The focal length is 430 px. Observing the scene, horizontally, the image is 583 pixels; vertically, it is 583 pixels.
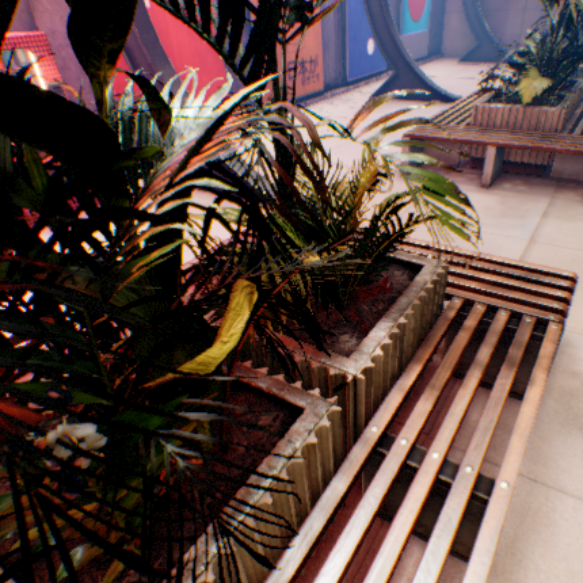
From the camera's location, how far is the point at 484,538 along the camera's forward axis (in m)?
1.46

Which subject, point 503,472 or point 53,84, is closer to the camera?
point 503,472

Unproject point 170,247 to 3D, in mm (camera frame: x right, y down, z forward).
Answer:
(-234, -83, 886)

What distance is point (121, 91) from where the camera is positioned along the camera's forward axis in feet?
24.2

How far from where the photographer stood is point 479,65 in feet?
51.8

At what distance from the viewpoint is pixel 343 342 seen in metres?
2.15

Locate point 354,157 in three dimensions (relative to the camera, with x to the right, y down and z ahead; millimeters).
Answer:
(1122, -2260, 7547)

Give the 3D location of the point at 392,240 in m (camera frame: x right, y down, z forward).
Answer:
(0.51, -0.24, 2.12)

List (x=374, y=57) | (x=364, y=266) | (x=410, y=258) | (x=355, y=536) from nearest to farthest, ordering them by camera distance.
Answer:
(x=355, y=536) → (x=364, y=266) → (x=410, y=258) → (x=374, y=57)

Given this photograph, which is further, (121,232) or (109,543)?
(121,232)

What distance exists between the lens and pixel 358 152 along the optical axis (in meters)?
7.80

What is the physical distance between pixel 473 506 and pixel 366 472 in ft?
1.72

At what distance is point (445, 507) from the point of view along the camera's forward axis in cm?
158

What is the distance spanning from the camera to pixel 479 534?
148 centimetres

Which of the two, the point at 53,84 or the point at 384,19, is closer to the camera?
the point at 53,84

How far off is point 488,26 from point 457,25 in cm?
122

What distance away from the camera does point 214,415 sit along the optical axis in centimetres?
93

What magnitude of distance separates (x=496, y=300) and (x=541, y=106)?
458 cm

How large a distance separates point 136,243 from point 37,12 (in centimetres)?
716

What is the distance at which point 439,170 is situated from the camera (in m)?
6.70

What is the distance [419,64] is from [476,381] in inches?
679

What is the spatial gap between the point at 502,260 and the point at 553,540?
1842 millimetres

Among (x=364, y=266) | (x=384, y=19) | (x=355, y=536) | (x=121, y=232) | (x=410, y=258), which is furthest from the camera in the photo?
(x=384, y=19)
